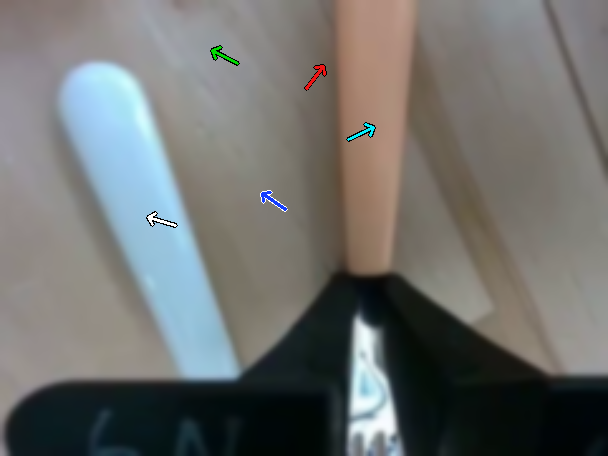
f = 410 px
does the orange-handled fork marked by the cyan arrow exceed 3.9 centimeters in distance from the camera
yes
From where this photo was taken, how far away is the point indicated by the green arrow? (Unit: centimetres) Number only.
8.9
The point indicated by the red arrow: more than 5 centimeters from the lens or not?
yes
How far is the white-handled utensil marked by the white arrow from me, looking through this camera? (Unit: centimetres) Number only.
9.5
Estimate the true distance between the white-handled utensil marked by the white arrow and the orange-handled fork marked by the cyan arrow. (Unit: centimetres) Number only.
5.4
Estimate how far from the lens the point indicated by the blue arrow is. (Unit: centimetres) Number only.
9.6
